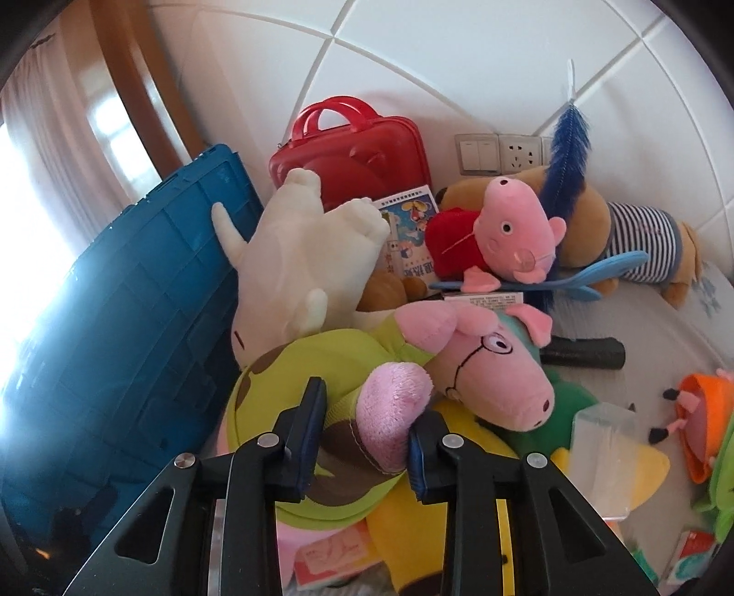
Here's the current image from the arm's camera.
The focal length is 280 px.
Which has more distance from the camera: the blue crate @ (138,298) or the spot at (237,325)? The spot at (237,325) is more distant.
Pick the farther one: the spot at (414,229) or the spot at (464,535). I'd go with the spot at (414,229).
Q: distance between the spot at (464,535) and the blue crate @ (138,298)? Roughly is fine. I'd say 31 cm.
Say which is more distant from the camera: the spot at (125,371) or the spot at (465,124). The spot at (465,124) is the farther one.
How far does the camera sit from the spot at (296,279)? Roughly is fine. It's roughly 23 cm from the lens.
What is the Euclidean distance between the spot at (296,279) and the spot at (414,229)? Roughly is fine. roughly 25 cm
